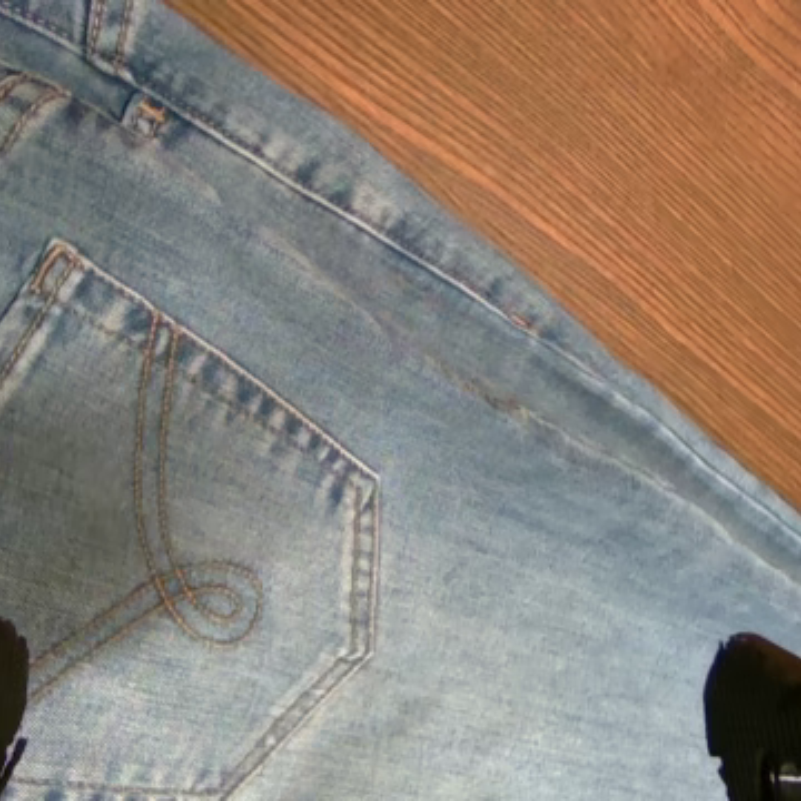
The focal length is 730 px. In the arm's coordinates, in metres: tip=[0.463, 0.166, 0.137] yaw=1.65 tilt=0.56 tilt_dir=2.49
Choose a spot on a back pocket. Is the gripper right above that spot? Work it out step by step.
Back pocket: pixel (134, 510)
Where the gripper would land: (194, 487)
Offset right in the picture ≈ -0.019 m
Offset up in the picture ≈ -0.007 m
Picture right, in the arm's axes = (cos(yaw), sin(yaw)) = (cos(1.65), sin(1.65)) = (-0.079, 0.997)
Picture up, in the arm's axes = (-sin(yaw), cos(yaw)) = (-0.997, -0.079)
Move = offset right · picture right + offset up · picture up = -0.019 · (-0.079, 0.997) + (-0.007) · (-0.997, -0.079) = (0.008, -0.018) m
Goal = tip + move = (0.463, 0.166) + (0.008, -0.018) = (0.471, 0.148) m
Length of the move = √(0.008² + (-0.018)²) = 0.01970 m
Lined up (within 0.02 m)? 0.01970 < 0.02, so yes
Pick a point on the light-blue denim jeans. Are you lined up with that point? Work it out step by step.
Light-blue denim jeans: pixel (114, 386)
Where the gripper would land: (194, 487)
Offset right in the picture ≈ -0.024 m
Offset up in the picture ≈ 0.032 m
Picture right, in the arm's axes = (cos(yaw), sin(yaw)) = (cos(1.65), sin(1.65)) = (-0.079, 0.997)
Picture up, in the arm's axes = (-sin(yaw), cos(yaw)) = (-0.997, -0.079)
Move = offset right · picture right + offset up · picture up = -0.024 · (-0.079, 0.997) + 0.032 · (-0.997, -0.079) = (-0.030, -0.026) m
Goal = tip + move = (0.463, 0.166) + (-0.030, -0.026) = (0.433, 0.140) m
Length of the move = √((-0.030)² + (-0.026)²) = 0.040 m
Lined up (within 0.02 m)? 0.040 ≥ 0.02, so no
